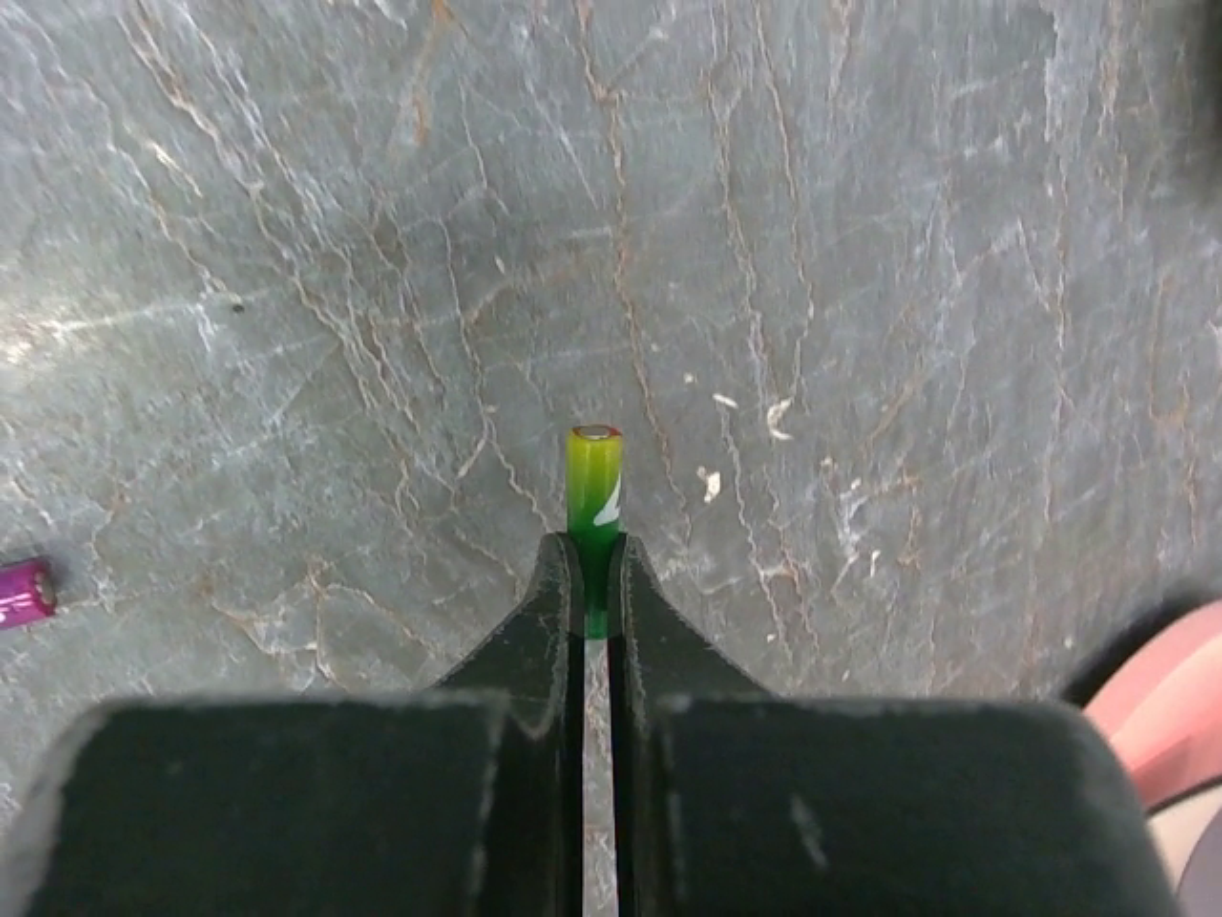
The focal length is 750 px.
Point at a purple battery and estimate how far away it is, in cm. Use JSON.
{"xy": [27, 593], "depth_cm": 12.3}
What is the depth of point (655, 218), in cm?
15.6
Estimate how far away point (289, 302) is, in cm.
13.1
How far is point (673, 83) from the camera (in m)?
0.146
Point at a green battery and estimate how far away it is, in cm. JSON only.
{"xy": [596, 447], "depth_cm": 13.5}
